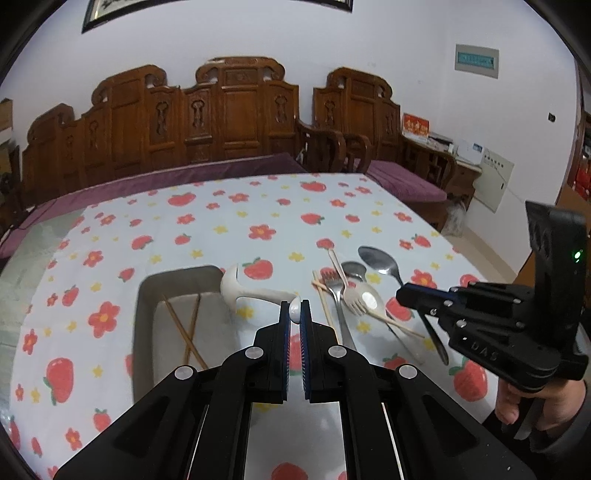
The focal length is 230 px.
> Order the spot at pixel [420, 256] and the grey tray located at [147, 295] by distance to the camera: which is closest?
grey tray located at [147, 295]
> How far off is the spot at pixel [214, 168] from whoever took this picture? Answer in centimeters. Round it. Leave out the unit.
105
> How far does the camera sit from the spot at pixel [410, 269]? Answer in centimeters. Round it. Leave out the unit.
40
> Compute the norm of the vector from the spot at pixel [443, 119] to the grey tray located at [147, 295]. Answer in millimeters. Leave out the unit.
2262
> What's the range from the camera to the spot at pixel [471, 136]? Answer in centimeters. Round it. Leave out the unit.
126
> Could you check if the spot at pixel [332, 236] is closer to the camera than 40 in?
yes
